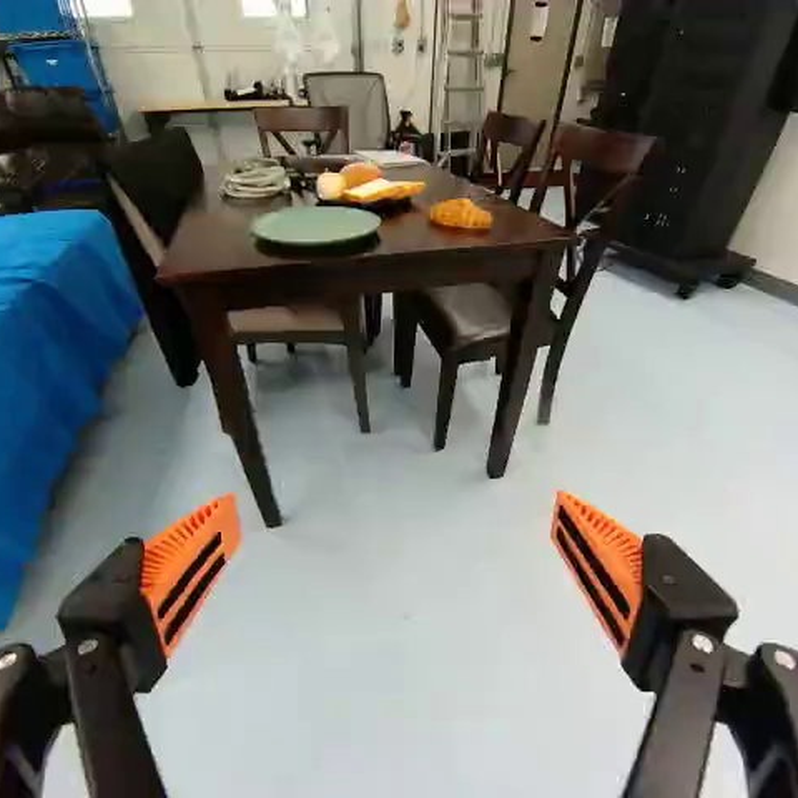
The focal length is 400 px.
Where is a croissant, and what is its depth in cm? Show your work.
Position in the image: (464, 215)
Opposite edges: (431, 213), (489, 213)
Span in pixels = 489 - 431 = 58 px
True span ≈ 11.8 cm
Depth = focal length · true span / span in pixels = 400 · 11.8 / 58 = 81.4 cm
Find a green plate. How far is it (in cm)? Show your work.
Position in the image: (308, 225)
Opposite edges: (251, 226), (378, 226)
Span in pixels = 378 - 251 = 127 px
True span ≈ 24.2 cm
Depth = focal length · true span / span in pixels = 400 · 24.2 / 127 = 76.2 cm
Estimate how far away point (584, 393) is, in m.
1.54
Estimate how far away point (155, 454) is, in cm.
125.4
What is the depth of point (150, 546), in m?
0.14
